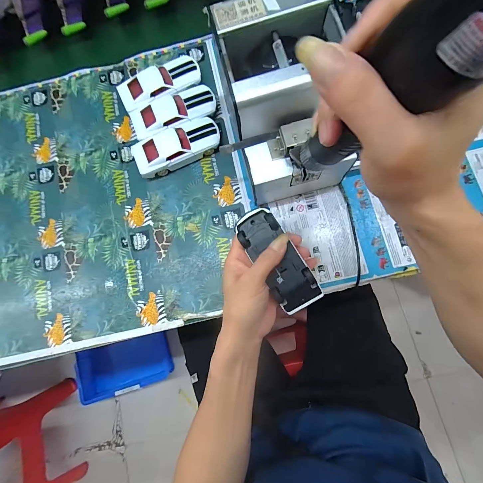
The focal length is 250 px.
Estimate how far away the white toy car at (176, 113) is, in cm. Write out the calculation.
Endpoints: (132, 124), (215, 96)
Physical size ≈ 13.3 cm
Apparent size = √((215 − 132)² + (124 − 96)²) = 88 px
Depth = focal length × physical size ÷ apparent size = 250 × 13.3 ÷ 88 = 37.8 cm
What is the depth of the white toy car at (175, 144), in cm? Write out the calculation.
Endpoints: (136, 165), (218, 128)
Physical size ≈ 13.5 cm
Apparent size = √((218 − 136)² + (165 − 128)²) = 90 px
Depth = focal length × physical size ÷ apparent size = 250 × 13.5 ÷ 90 = 37.5 cm
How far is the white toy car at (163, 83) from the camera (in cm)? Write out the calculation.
Endpoints: (120, 97), (199, 65)
Physical size ≈ 13.2 cm
Apparent size = √((199 − 120)² + (97 − 65)²) = 85 px
Depth = focal length × physical size ÷ apparent size = 250 × 13.2 ÷ 85 = 38.8 cm
